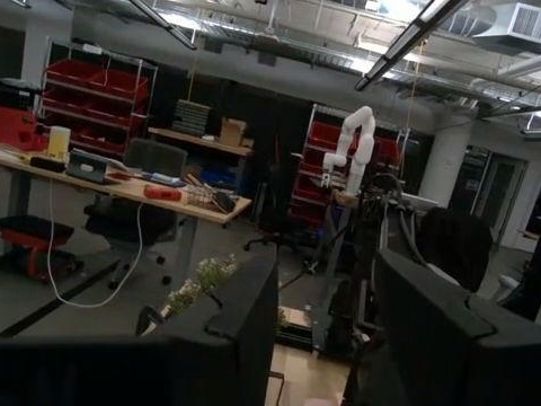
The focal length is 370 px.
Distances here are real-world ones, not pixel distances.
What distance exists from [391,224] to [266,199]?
4.473 m

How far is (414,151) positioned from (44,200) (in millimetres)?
4611

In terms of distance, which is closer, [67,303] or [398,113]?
[67,303]

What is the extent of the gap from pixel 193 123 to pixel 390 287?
5.261 meters

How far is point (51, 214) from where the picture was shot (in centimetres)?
286.7

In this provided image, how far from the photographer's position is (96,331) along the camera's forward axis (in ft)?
7.149

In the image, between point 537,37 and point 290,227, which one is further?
point 290,227

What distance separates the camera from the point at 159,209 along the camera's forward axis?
100.18 inches

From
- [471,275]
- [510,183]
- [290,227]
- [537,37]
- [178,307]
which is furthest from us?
[510,183]

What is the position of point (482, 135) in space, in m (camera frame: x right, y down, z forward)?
(3.109, -0.982, 5.132)

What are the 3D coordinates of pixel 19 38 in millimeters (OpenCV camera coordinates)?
(-3362, -2205, 5096)

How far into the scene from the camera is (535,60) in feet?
12.513

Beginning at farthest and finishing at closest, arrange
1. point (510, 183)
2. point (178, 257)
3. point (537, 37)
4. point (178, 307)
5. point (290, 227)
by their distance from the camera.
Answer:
point (510, 183) > point (290, 227) > point (537, 37) > point (178, 257) > point (178, 307)

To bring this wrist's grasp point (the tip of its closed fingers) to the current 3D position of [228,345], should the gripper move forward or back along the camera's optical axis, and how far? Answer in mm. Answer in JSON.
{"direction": "back", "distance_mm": 51}

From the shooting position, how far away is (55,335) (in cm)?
206.2

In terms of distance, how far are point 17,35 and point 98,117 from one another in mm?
1674

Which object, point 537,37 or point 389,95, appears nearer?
point 537,37

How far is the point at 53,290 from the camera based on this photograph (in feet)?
8.178

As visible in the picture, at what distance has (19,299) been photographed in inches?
91.23

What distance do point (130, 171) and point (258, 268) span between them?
2.699 m

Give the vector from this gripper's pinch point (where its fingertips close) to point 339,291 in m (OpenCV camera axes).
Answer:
(0.132, 0.169, 0.662)

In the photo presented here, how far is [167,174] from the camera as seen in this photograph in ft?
9.486

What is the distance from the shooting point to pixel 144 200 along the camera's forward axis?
211.5 cm

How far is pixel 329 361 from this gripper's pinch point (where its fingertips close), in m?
0.752

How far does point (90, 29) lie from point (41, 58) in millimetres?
764

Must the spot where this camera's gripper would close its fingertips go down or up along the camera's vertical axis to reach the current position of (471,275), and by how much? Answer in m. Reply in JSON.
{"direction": "down", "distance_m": 0.451}

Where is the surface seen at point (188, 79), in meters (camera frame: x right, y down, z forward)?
(-1.148, -1.746, 5.248)
